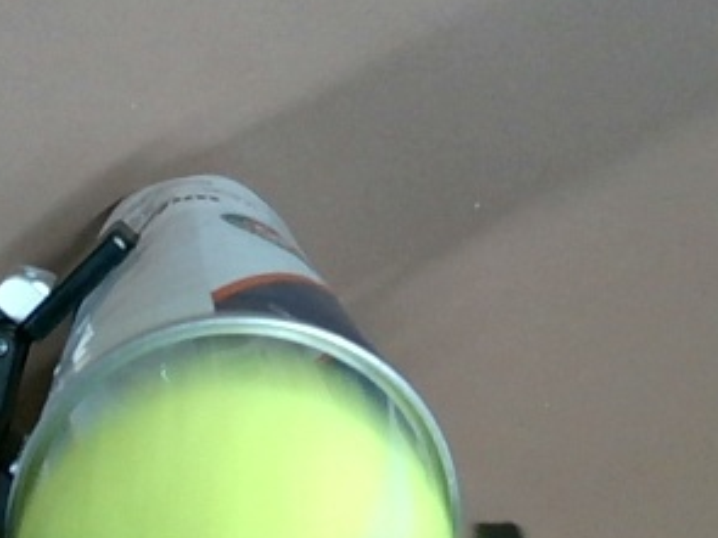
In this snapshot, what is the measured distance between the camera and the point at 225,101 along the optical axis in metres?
0.344

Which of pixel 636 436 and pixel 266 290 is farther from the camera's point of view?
pixel 636 436

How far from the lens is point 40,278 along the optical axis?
259 millimetres

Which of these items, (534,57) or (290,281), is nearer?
(290,281)

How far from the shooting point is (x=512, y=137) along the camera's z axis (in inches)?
14.65

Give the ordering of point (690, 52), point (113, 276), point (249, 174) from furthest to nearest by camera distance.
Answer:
point (690, 52)
point (249, 174)
point (113, 276)

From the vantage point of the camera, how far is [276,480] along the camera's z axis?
0.439ft

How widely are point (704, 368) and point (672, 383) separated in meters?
0.015

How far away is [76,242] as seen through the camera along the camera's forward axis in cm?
34.6

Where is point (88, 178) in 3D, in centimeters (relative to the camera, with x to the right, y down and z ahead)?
(-10.0, -3.3, 34.1)

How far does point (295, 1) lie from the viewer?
1.112 ft

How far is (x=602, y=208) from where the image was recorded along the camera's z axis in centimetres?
38.9

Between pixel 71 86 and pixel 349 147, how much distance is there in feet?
0.345

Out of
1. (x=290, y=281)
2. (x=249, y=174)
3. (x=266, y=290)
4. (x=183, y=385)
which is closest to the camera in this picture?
(x=183, y=385)

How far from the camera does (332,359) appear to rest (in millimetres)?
146

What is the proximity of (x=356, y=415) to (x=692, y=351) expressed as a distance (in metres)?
0.312

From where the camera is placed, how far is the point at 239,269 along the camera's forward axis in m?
0.190

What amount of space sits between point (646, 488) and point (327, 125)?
8.63 inches

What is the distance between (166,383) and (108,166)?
21.7 cm

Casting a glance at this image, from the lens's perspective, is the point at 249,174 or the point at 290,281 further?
the point at 249,174

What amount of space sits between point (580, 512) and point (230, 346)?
0.319 m

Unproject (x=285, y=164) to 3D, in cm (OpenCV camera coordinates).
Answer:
(-2.8, -4.0, 35.5)

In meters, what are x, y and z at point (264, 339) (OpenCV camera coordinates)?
(-0.015, 0.011, 0.148)
